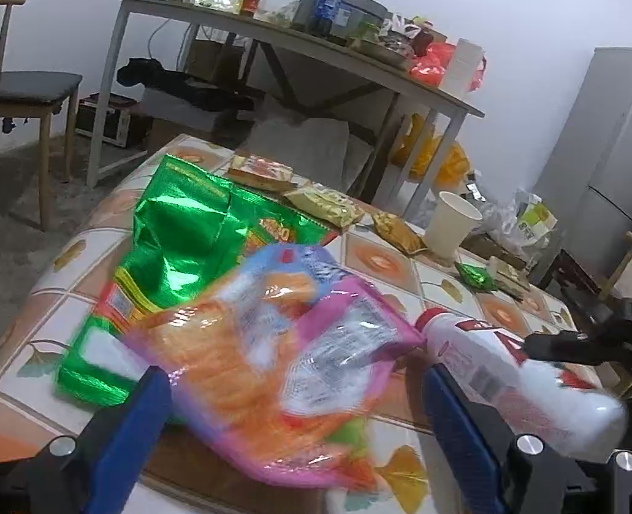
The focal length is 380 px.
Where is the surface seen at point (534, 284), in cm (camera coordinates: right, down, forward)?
(118.4, 13.5, 179.3)

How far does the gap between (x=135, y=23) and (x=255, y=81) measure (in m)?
0.846

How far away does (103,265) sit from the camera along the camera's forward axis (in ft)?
0.869

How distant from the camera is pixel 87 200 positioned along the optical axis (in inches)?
46.40

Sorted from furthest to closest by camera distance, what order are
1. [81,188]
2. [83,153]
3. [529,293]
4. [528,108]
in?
[528,108] > [83,153] > [81,188] > [529,293]

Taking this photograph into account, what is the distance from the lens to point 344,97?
5.992ft

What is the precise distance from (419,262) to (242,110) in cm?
111.7

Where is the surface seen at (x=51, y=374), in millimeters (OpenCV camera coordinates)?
(-150, 66, 168)

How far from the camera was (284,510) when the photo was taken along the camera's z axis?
0.532 feet

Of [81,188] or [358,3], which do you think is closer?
[358,3]

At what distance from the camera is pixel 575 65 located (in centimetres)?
172.4

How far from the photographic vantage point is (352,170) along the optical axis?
5.288 ft

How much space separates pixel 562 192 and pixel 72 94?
93.66 inches

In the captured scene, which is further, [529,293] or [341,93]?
[341,93]

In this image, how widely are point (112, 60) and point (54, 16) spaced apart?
48.6 cm

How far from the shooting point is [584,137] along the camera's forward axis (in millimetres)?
1671

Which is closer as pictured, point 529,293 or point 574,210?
point 529,293

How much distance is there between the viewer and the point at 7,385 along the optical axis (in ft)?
0.485

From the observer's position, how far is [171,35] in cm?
146.2

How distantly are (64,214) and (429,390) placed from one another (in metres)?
1.305

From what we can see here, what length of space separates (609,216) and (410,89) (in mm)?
1479

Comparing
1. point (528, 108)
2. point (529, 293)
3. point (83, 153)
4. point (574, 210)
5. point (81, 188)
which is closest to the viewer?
point (529, 293)

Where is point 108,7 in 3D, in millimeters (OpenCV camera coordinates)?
(-961, -1209, 1297)
